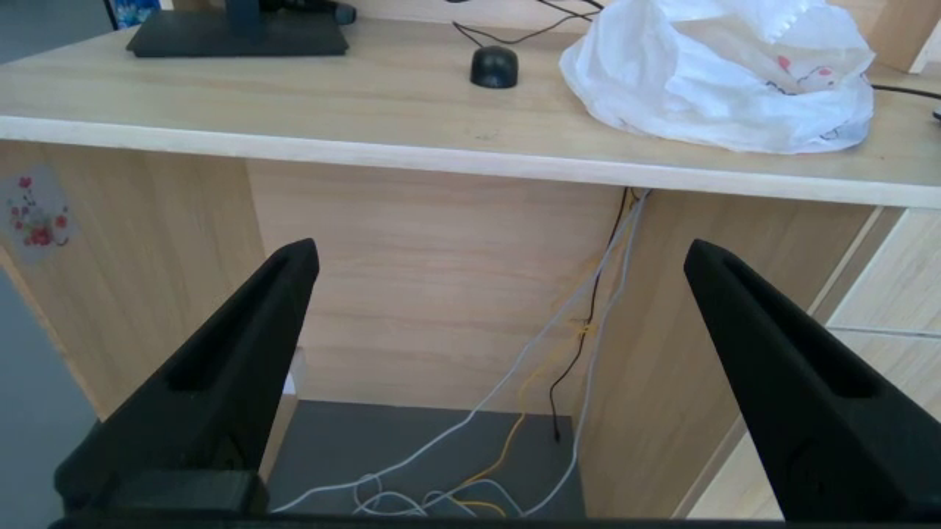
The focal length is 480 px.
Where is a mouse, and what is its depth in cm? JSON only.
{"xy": [494, 65], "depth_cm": 51.9}
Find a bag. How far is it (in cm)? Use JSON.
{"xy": [732, 74], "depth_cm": 34.7}
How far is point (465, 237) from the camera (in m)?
1.001
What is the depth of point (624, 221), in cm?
92.8
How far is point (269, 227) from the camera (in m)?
1.007
